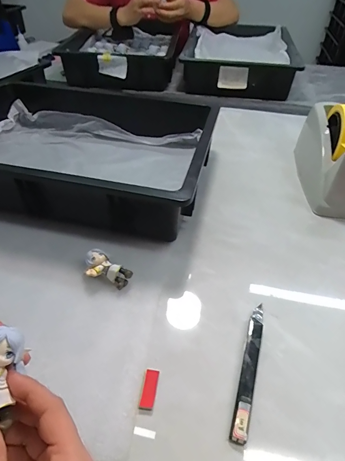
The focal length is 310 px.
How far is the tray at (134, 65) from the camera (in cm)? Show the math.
Opposite edges: (54, 54), (174, 59)
True size across the line of sight ≈ 37.8 cm
Apparent size = √((174 - 54)² + (59 - 54)²) = 120 px
Distance = focal length · true size / apparent size = 310 · 37.8 / 120 = 97.7 cm
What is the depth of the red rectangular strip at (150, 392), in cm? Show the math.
Opposite edges: (153, 369), (145, 410)
True size across the line of sight ≈ 4.0 cm
Apparent size = √((153 - 145)² + (410 - 369)²) = 42 px
Distance = focal length · true size / apparent size = 310 · 4.0 / 42 = 29.5 cm
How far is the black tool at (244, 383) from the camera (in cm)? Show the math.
Opposite edges: (261, 303), (238, 445)
True size across the line of sight ≈ 14.5 cm
Apparent size = √((261 - 238)² + (445 - 303)²) = 144 px
Distance = focal length · true size / apparent size = 310 · 14.5 / 144 = 31.2 cm
